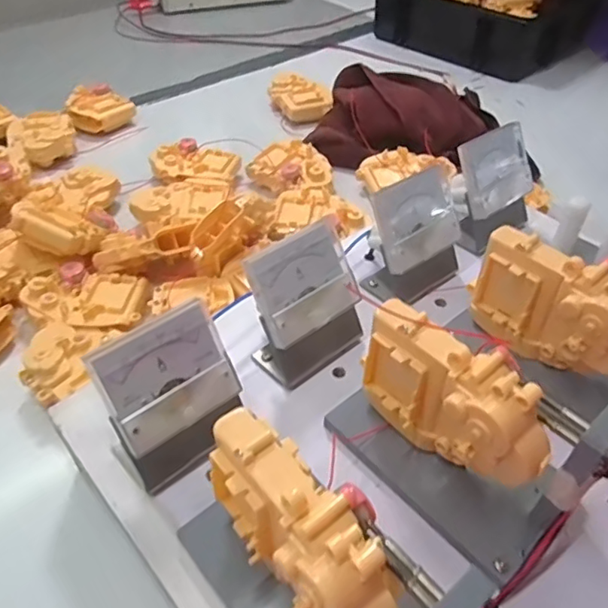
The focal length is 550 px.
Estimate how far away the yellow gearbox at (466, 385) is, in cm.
26.9
